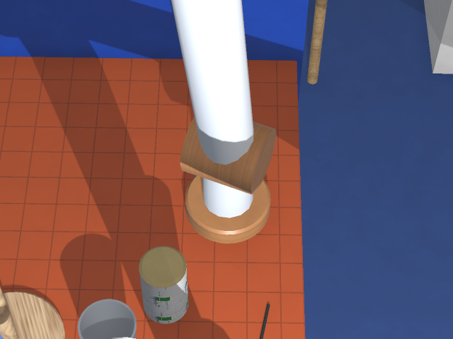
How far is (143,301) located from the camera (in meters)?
1.56

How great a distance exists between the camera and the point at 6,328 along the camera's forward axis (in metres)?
1.48

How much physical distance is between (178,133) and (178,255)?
1.060 ft

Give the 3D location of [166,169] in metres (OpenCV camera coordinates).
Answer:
(-0.096, 0.001, 1.719)

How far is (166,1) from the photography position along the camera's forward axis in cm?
172.9

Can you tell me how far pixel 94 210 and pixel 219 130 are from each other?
14.12 inches

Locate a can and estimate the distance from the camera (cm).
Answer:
(164,284), 146.7 cm

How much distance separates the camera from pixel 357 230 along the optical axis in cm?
259.6

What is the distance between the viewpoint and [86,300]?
158.7 centimetres

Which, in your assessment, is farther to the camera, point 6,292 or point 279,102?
point 279,102

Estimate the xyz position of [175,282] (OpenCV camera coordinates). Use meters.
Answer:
(-0.071, 0.155, 1.470)

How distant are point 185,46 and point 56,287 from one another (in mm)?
529

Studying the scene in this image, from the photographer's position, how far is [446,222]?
2.61 m

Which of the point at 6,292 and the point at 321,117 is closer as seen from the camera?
the point at 6,292

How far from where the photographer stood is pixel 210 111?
1.36 m

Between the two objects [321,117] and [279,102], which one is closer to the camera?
[279,102]

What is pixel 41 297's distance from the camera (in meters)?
1.58

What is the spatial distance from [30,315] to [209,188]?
0.32 m
